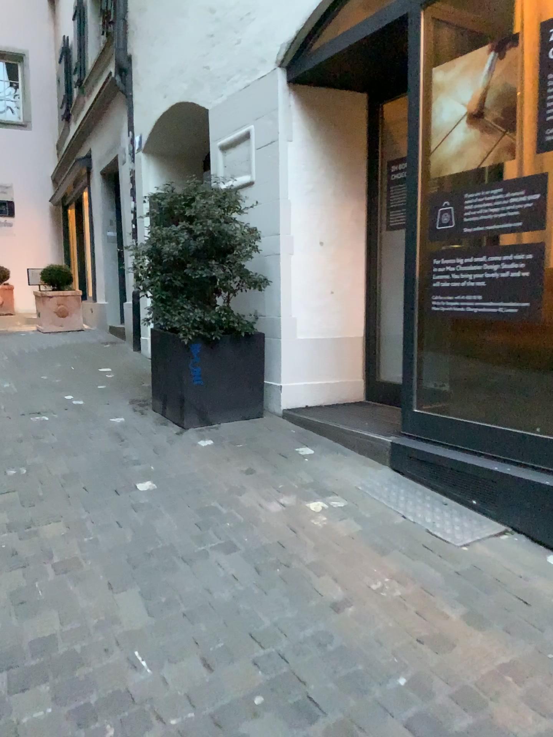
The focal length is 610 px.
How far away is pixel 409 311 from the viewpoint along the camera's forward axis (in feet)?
10.5

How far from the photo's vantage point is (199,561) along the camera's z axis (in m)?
2.34

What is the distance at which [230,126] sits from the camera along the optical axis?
4578mm

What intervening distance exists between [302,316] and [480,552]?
7.41 ft

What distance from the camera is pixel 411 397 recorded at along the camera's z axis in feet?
10.7

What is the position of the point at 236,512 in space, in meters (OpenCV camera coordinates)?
(-0.18, 0.69, 2.76)

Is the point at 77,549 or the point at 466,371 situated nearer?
the point at 77,549

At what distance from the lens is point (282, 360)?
4.27m

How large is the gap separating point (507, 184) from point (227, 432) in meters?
2.18

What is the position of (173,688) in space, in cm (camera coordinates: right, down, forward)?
(-29, 91, 170)

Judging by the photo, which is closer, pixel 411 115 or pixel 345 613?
pixel 345 613

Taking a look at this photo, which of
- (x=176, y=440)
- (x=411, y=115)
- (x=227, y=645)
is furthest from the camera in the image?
(x=176, y=440)

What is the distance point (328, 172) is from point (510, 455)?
2419 mm

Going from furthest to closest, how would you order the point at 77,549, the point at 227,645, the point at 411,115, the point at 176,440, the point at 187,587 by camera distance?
the point at 176,440 > the point at 411,115 > the point at 77,549 > the point at 187,587 > the point at 227,645

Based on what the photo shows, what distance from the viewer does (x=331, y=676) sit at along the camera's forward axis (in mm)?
1761

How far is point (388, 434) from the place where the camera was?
3484mm

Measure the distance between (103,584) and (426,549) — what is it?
4.09 ft

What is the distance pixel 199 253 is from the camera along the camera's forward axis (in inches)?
155

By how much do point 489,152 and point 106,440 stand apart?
8.55 feet

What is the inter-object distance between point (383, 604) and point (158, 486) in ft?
4.42

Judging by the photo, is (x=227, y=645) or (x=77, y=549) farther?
(x=77, y=549)

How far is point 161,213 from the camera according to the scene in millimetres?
3896

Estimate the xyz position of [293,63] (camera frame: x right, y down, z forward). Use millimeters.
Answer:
(119, -1919, 3943)
